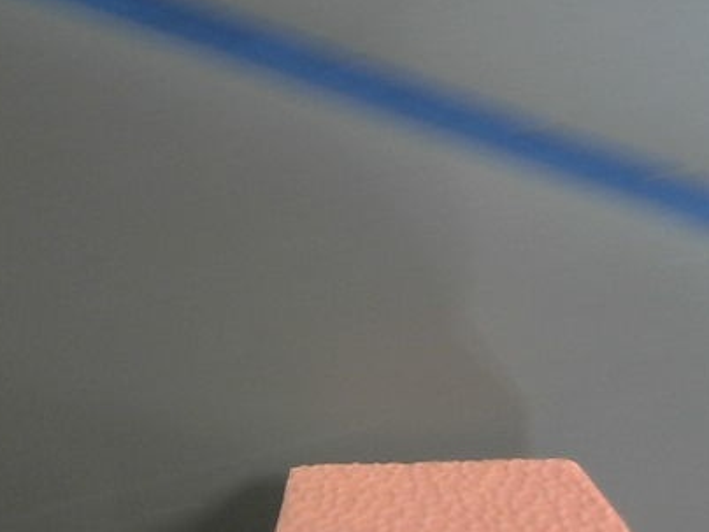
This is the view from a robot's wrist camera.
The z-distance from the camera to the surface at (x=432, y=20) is 7 inches.
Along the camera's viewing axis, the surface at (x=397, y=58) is 7 inches out.
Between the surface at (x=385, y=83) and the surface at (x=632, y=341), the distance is 3 inches.
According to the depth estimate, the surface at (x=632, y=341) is 7 inches from the camera.
